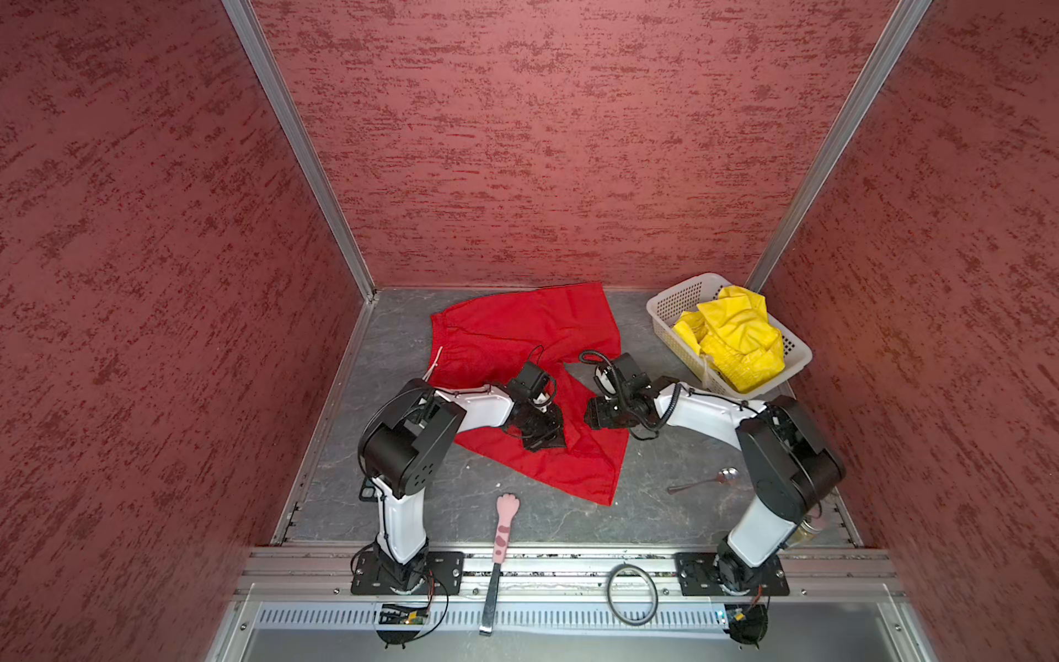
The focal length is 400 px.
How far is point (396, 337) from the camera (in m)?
1.12
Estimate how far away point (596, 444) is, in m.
0.92
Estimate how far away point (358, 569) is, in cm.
74.9
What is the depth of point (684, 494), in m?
0.86
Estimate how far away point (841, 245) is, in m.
0.91
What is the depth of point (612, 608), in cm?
70.9
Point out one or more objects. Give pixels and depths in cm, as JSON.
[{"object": "pink cat-paw handled knife", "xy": [507, 505], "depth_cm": 81.3}, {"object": "black rubber ring", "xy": [653, 588], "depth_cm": 72.8}]
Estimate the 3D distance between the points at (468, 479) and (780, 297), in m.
0.98
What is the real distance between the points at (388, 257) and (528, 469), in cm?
73.6
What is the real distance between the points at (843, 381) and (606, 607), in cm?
70.7
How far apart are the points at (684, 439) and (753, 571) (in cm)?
32.6
